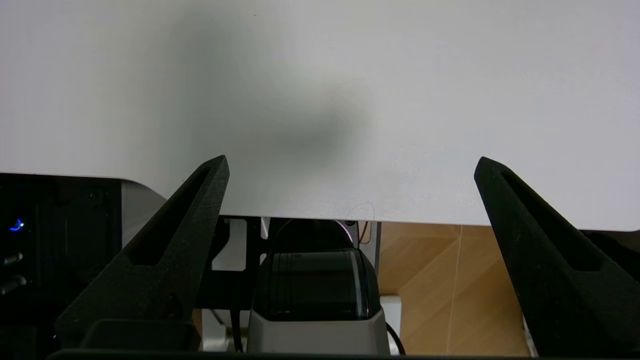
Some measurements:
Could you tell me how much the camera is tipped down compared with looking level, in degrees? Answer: 83°.
